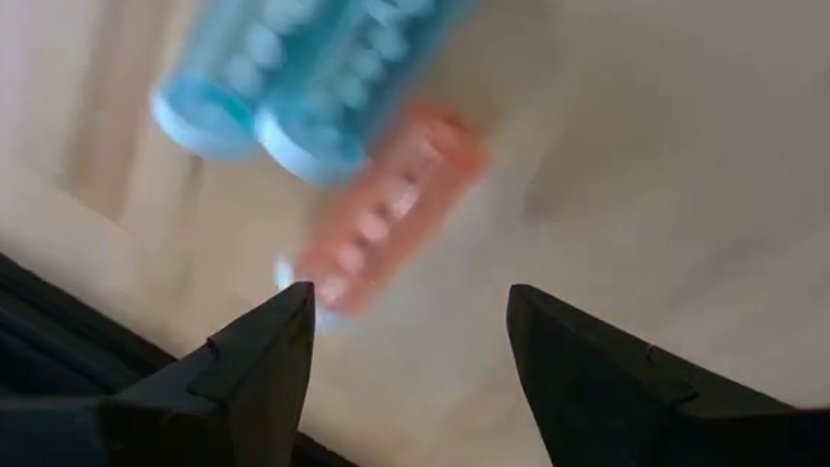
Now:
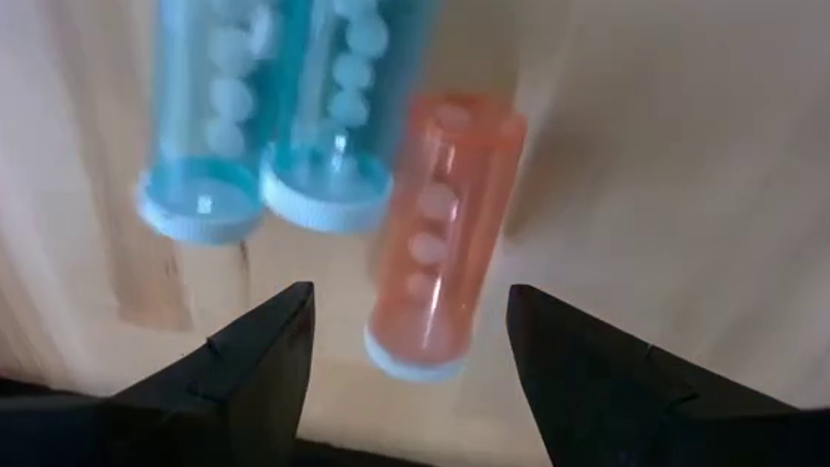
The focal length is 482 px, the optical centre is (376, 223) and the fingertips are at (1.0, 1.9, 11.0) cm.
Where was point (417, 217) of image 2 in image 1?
[371, 196]
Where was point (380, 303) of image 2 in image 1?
[307, 251]
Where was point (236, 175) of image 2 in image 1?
[235, 108]
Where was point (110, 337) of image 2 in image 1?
[38, 197]
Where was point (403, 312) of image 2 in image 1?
[324, 268]
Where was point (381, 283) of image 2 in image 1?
[315, 236]
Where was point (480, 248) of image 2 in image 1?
[412, 240]
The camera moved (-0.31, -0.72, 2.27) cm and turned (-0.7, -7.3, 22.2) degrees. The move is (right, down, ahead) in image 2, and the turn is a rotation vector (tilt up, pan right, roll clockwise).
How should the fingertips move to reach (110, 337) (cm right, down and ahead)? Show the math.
Match in image 1: (38, 197)
Lens distortion: small
Corrected for the turn = (38, 197) rotated by (0.7, 7.3, -22.2) degrees = (134, 302)
Disparity in y = 302 - 337 = -35 px
Pixels from centre = 302 - 223 = 79 px
Depth = (focal length × move down - pixels from centre × move ahead) / disparity = (482 × (-0.72) - 79 × 2.27) / (-35) = (-347.04 - 179.33) / (-35) = -526.37 / (-35) = 15.0 cm
Right of the camera = (x - centre x) × depth / focal length = (110 - 376) × 15.0 / 482 = -8.3 cm
Down from the camera = (y - centre y) × depth / focal length = (337 - 223) × 15.0 / 482 = 3.5 cm
From the fingertips = (right, down, depth) - fingertips = (-8.3, 3.5, 15.0) - (1.0, 1.9, 11.0) = (-9.3, 1.6, 4.0) cm
Is that point where the fingertips would close? no
